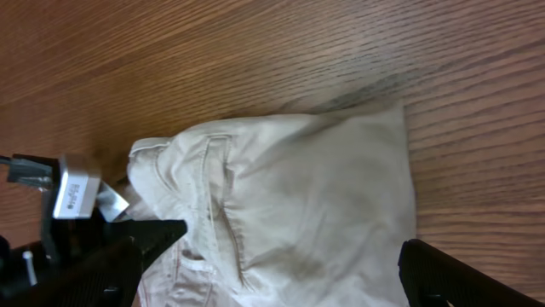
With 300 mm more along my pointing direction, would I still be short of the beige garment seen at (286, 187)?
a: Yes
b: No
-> b
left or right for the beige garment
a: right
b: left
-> a
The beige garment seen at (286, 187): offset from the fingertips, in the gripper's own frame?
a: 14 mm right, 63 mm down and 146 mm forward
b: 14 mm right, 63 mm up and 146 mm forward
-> a
